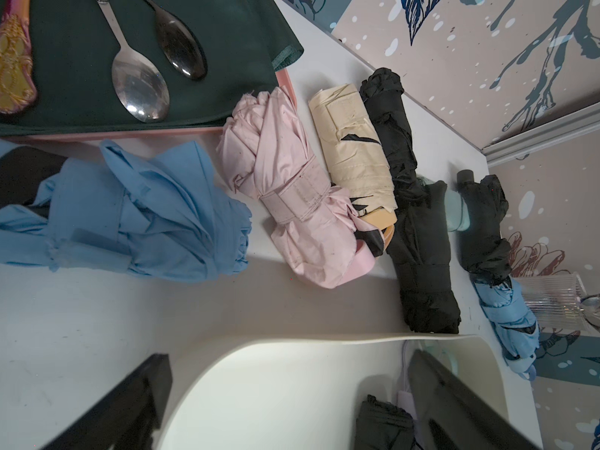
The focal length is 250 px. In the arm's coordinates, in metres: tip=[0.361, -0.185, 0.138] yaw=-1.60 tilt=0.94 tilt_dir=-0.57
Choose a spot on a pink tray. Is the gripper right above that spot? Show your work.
Pink tray: at (91, 134)
Spot straight below the gripper: (197, 333)
Error right in the picture: about -0.088 m
Error up in the picture: about 0.125 m
Picture right, in the arm's axes = (cos(yaw), sin(yaw)) = (cos(-1.60), sin(-1.60)) = (-0.029, -1.000)
Picture up, in the arm's axes = (-sin(yaw), cos(yaw)) = (1.000, -0.029)
Move = error right * picture right + error up * picture up = -0.088 * (-0.029, -1.000) + 0.125 * (1.000, -0.029) = (0.128, 0.084) m
New position = tip + move = (0.361, -0.185) + (0.128, 0.084) = (0.489, -0.101) m
Distance to move = sqrt(0.128^2 + 0.084^2) = 0.153 m
Lined up (within 0.02 m)? 0.153 >= 0.02, so no
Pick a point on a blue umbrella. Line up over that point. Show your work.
Blue umbrella: at (110, 210)
Spot straight below the gripper: (197, 333)
Error right in the picture: about -0.067 m
Error up in the picture: about 0.066 m
Picture right, in the arm's axes = (cos(yaw), sin(yaw)) = (cos(-1.60), sin(-1.60)) = (-0.029, -1.000)
Picture up, in the arm's axes = (-sin(yaw), cos(yaw)) = (1.000, -0.029)
Move = error right * picture right + error up * picture up = -0.067 * (-0.029, -1.000) + 0.066 * (1.000, -0.029) = (0.068, 0.065) m
New position = tip + move = (0.361, -0.185) + (0.068, 0.065) = (0.429, -0.120) m
Distance to move = sqrt(0.068^2 + 0.065^2) = 0.094 m
Lined up before the move (within 0.02 m)? 0.094 >= 0.02, so no
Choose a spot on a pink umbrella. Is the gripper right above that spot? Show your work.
Pink umbrella: at (286, 186)
Spot straight below the gripper: (197, 333)
Error right in the picture: about 0.045 m
Error up in the picture: about 0.106 m
Picture right, in the arm's axes = (cos(yaw), sin(yaw)) = (cos(-1.60), sin(-1.60)) = (-0.029, -1.000)
Picture up, in the arm's axes = (-sin(yaw), cos(yaw)) = (1.000, -0.029)
Move = error right * picture right + error up * picture up = 0.045 * (-0.029, -1.000) + 0.106 * (1.000, -0.029) = (0.105, -0.048) m
New position = tip + move = (0.361, -0.185) + (0.105, -0.048) = (0.466, -0.233) m
Distance to move = sqrt(0.105^2 + (-0.048)^2) = 0.115 m
Lined up (within 0.02 m)? 0.115 >= 0.02, so no
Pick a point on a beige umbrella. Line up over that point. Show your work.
Beige umbrella: at (354, 149)
Spot straight below the gripper: (197, 333)
Error right in the picture: about 0.142 m
Error up in the picture: about 0.176 m
Picture right, in the arm's axes = (cos(yaw), sin(yaw)) = (cos(-1.60), sin(-1.60)) = (-0.029, -1.000)
Picture up, in the arm's axes = (-sin(yaw), cos(yaw)) = (1.000, -0.029)
Move = error right * picture right + error up * picture up = 0.142 * (-0.029, -1.000) + 0.176 * (1.000, -0.029) = (0.172, -0.147) m
New position = tip + move = (0.361, -0.185) + (0.172, -0.147) = (0.533, -0.332) m
Distance to move = sqrt(0.172^2 + (-0.147)^2) = 0.226 m
Lined up before the move (within 0.02 m)? 0.226 >= 0.02, so no
